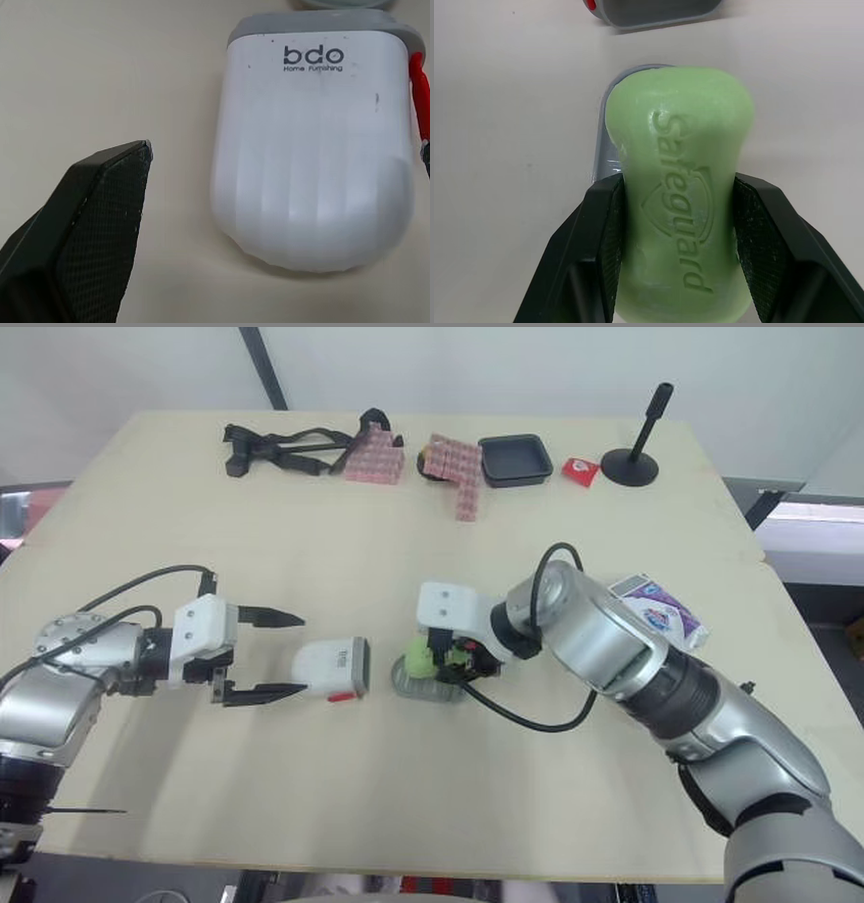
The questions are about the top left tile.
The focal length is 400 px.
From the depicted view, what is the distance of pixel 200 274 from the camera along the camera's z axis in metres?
0.124

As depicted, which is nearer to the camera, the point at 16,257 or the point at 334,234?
the point at 16,257

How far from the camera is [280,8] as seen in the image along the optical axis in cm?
18.4

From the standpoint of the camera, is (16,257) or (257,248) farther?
(257,248)

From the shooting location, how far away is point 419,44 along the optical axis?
0.126 metres

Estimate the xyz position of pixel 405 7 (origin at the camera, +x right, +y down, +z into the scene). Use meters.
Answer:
(0.087, -0.070, 0.169)

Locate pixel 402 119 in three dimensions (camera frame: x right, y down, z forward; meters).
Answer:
(0.056, -0.012, 0.113)

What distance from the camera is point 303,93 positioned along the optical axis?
12.0 cm

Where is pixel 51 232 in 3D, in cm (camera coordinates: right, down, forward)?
(-2.5, 1.1, 6.4)

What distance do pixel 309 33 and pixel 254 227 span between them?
0.214 feet

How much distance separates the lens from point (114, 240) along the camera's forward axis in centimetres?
7.9

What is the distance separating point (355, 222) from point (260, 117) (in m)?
0.042

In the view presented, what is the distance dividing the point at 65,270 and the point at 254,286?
0.072 m

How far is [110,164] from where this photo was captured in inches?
3.13

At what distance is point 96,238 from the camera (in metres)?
0.072

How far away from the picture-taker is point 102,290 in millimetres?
75

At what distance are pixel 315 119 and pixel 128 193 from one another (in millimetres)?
59

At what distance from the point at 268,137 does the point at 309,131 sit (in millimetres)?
12

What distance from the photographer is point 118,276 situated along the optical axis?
82mm

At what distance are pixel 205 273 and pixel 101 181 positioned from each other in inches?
2.39
